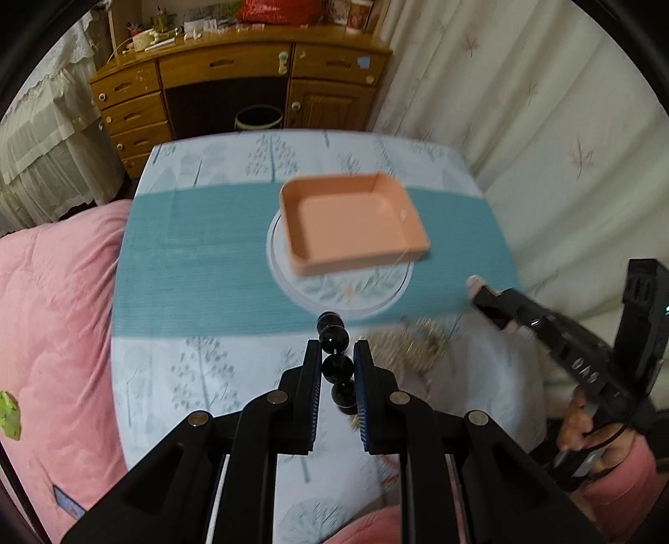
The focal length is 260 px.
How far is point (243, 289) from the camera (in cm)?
29.9
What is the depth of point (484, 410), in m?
0.29
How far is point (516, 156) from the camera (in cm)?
35.5
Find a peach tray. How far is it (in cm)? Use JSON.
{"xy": [361, 219], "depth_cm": 36.5}
